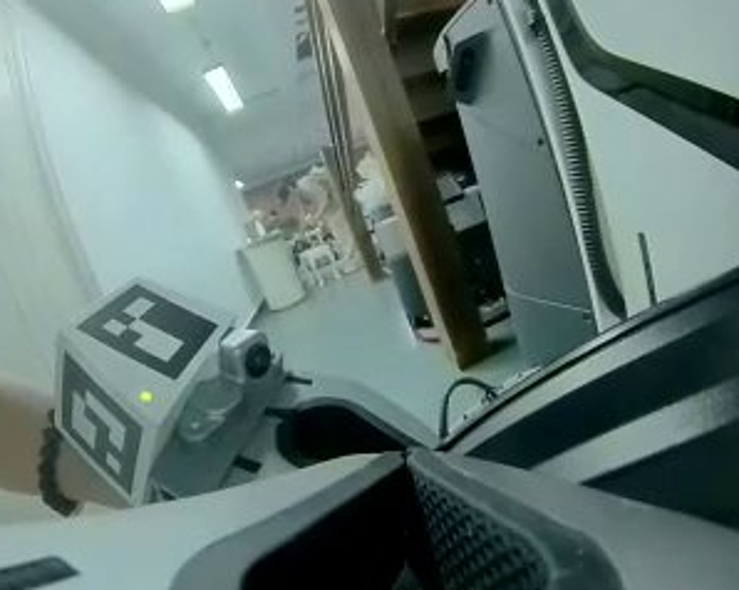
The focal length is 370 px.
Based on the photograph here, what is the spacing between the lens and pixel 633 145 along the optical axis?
372mm

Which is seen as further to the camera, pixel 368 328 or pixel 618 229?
pixel 368 328

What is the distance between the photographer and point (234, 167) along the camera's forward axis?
367.1 cm

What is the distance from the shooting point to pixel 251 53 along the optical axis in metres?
2.96

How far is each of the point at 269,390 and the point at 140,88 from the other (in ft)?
9.97

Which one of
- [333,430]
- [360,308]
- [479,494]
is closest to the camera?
[479,494]

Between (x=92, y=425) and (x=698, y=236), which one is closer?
(x=92, y=425)

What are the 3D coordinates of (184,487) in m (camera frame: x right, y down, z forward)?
(-0.077, 0.079, 0.140)

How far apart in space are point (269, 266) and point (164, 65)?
2029 millimetres

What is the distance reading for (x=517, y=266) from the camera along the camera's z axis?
73.1 cm

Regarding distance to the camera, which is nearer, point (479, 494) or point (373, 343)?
point (479, 494)

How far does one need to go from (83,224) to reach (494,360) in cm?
168.5

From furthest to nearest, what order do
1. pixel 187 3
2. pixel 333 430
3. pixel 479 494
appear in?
pixel 187 3
pixel 333 430
pixel 479 494

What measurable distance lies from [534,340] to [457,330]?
0.63 m

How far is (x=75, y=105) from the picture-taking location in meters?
1.41

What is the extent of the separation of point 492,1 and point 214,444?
66.2cm

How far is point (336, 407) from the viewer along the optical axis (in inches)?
7.84

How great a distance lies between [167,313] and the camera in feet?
0.59

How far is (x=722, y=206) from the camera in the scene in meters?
0.30

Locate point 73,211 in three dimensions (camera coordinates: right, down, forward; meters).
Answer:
(-1.154, -0.300, 1.246)

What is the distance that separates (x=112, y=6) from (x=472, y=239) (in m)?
2.58

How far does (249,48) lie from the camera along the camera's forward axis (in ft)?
9.46

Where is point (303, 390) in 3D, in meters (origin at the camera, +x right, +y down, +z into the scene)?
(-0.037, 0.053, 0.206)
